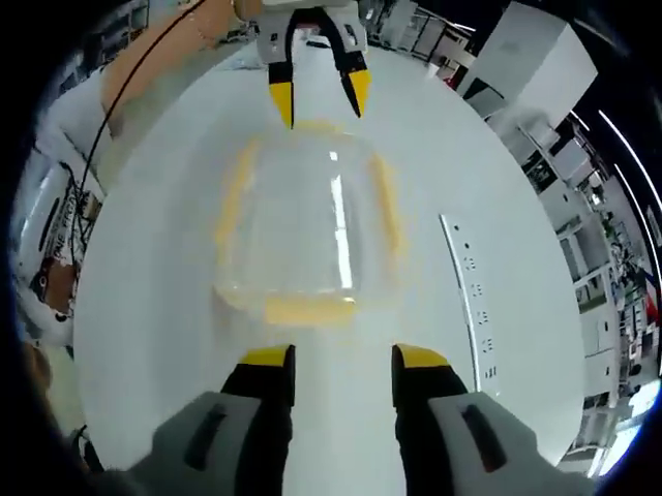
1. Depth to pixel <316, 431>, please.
From the lens, pixel <316, 431> is about 16.0 centimeters away.
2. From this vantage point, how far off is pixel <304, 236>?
Seen from the camera, pixel <304, 236> lies at a depth of 25.3 centimeters.
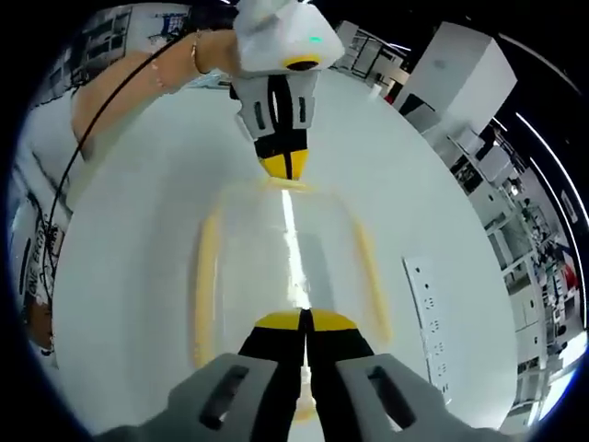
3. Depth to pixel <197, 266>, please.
From the lens, pixel <197, 266> is about 19.2 centimeters away.
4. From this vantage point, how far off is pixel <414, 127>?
Seen from the camera, pixel <414, 127> lies at a depth of 121.8 centimeters.
